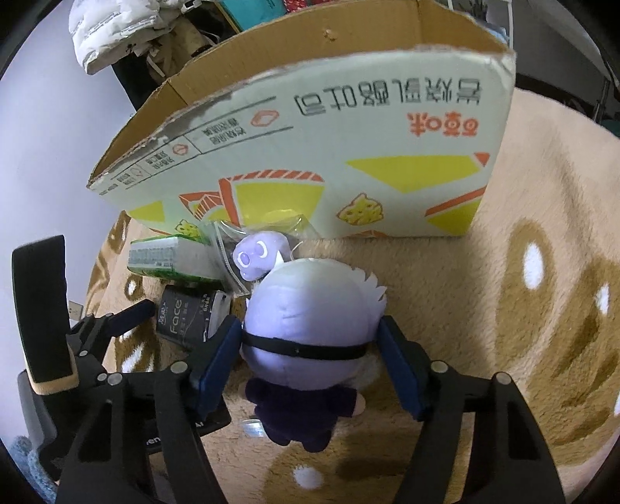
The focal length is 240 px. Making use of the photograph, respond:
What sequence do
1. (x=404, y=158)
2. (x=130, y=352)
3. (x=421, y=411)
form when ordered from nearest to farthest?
(x=421, y=411)
(x=404, y=158)
(x=130, y=352)

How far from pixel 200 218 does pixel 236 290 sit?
0.191 ft

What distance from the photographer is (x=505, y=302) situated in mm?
101

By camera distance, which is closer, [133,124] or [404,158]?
[404,158]

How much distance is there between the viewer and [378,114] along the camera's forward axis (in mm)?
61

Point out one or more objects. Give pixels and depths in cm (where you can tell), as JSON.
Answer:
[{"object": "cardboard box", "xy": [310, 136], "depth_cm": 7.5}, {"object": "brown patterned rug", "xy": [543, 271]}]

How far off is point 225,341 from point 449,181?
0.114 m

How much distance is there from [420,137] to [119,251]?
16.68 inches

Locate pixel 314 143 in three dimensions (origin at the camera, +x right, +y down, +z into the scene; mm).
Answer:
(2, -40, 78)

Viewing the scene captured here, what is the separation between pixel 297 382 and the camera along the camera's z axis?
95 mm

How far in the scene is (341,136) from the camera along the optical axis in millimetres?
73

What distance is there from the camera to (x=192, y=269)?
0.145 m

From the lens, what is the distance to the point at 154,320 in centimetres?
19.3

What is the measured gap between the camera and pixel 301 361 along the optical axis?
93 mm

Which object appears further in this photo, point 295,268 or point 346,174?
point 295,268

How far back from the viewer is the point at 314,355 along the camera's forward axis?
0.304ft

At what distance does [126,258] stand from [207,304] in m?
0.206

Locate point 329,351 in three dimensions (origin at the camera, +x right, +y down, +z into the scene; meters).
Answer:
(0.009, 0.039, 0.094)
